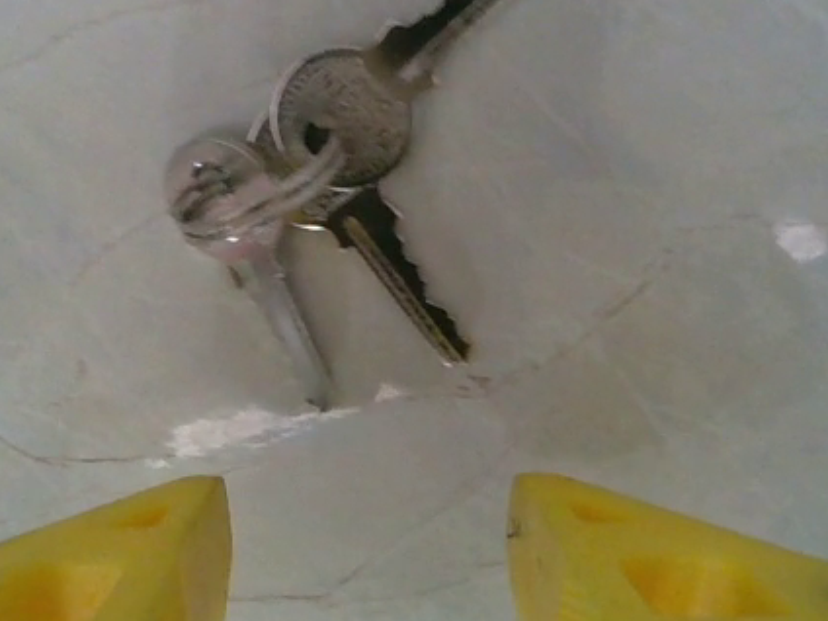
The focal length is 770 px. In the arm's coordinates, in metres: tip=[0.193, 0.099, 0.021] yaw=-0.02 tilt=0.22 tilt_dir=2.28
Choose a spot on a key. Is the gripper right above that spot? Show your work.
Key: at (217, 178)
Spot straight below the gripper: (379, 453)
Error right in the picture ~ -0.020 m
Error up in the picture ~ 0.039 m
Picture right, in the arm's axes = (cos(yaw), sin(yaw)) = (cos(-0.02), sin(-0.02)) = (1.000, -0.020)
Picture up, in the arm's axes = (-sin(yaw), cos(yaw)) = (0.020, 1.000)
Move = error right * picture right + error up * picture up = -0.020 * (1.000, -0.020) + 0.039 * (0.020, 1.000) = (-0.019, 0.039) m
New position = tip + move = (0.193, 0.099) + (-0.019, 0.039) = (0.174, 0.138) m
Distance to move = sqrt((-0.019)**2 + 0.039**2) = 0.043 m
Lined up (within 0.02 m)? 0.043 >= 0.02, so no
